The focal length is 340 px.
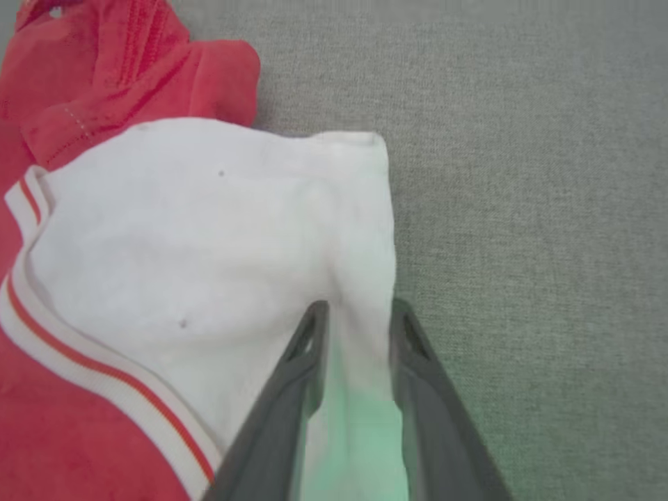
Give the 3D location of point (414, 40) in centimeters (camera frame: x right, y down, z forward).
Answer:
(4.5, -11.8, 18.8)

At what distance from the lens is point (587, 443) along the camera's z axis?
0.378 feet

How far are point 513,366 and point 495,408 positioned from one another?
17 mm

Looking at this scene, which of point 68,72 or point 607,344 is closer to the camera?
point 607,344

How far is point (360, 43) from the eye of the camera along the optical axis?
0.623 ft

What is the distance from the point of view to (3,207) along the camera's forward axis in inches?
5.48

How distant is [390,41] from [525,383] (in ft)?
0.601

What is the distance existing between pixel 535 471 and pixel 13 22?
390 mm

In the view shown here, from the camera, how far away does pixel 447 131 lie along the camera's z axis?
163 mm

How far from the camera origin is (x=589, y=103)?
0.166 metres

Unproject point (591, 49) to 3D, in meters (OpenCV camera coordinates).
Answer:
(0.145, -0.113, 0.182)

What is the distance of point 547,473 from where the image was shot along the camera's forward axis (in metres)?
0.115

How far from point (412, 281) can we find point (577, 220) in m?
0.078

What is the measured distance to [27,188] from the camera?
13.6 cm

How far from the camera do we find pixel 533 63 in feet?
0.584

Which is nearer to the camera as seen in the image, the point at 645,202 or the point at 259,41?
the point at 645,202

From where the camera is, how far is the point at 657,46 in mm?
183

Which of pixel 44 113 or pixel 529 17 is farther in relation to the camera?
pixel 529 17

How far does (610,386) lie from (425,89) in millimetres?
154

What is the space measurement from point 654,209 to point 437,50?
0.132 m

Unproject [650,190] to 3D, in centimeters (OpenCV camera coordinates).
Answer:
(14.4, -2.7, 14.7)
